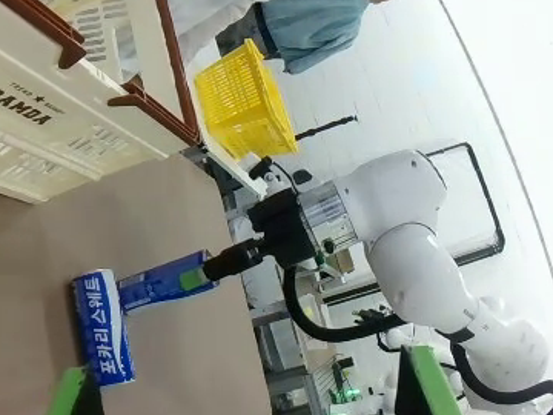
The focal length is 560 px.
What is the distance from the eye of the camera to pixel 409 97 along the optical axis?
4.389 metres

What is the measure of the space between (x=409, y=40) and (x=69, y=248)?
4.262 m

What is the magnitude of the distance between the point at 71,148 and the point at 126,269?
32.2cm

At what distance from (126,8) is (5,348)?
39.9cm

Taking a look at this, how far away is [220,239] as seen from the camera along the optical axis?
1.282m

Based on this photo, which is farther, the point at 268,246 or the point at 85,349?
the point at 268,246

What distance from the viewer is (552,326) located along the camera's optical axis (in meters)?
3.845

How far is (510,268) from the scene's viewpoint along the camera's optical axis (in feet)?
13.190

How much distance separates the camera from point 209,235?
1.201 metres

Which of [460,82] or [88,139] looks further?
[460,82]

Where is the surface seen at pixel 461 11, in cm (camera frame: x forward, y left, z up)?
(430.8, -157.4, 162.7)

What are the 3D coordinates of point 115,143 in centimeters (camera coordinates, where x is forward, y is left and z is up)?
(50.2, 14.9, 6.0)

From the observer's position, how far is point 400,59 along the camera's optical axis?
14.531 ft

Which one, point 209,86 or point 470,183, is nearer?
point 209,86

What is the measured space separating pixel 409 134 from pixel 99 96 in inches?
164.39

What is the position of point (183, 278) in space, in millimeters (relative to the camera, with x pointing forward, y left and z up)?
(693, 117, -90)

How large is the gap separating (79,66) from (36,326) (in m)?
0.296

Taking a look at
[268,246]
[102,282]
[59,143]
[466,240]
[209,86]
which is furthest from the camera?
[466,240]

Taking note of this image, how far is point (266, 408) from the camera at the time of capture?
3.973 feet

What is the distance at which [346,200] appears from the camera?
2.342 feet

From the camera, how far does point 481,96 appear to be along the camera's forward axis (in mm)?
4213

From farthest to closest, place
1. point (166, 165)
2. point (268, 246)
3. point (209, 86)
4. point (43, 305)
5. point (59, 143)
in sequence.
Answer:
point (209, 86)
point (166, 165)
point (268, 246)
point (43, 305)
point (59, 143)

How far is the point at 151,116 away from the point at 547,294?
13.568 ft
